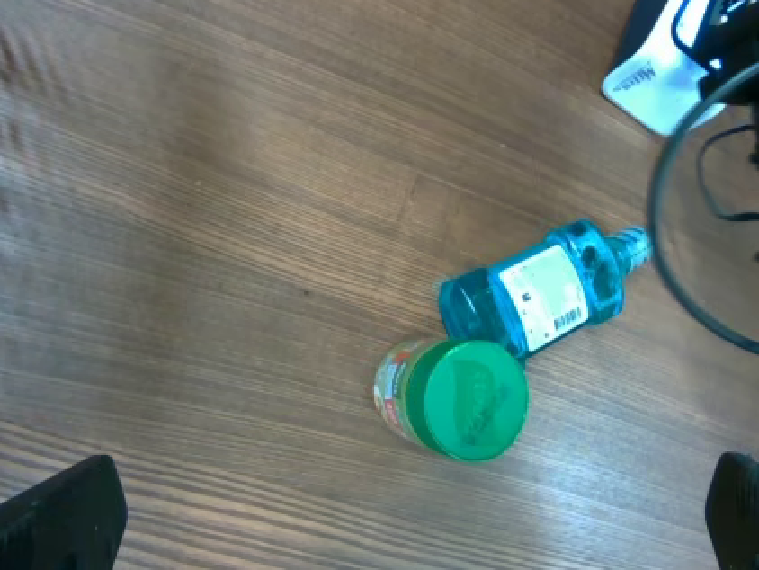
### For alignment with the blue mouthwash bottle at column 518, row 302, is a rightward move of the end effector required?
yes

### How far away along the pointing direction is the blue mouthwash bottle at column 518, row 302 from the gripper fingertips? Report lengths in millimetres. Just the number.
272

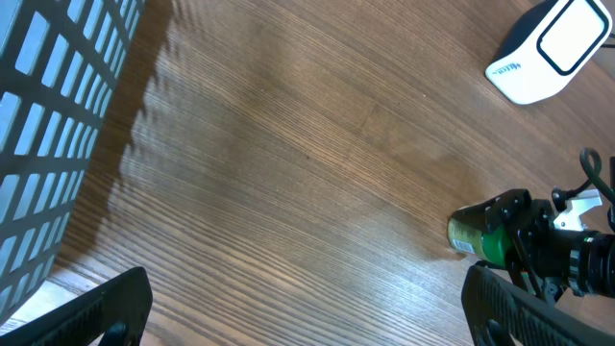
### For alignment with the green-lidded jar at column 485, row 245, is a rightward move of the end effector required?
yes

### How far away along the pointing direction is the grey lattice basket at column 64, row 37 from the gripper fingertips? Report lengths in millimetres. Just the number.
101

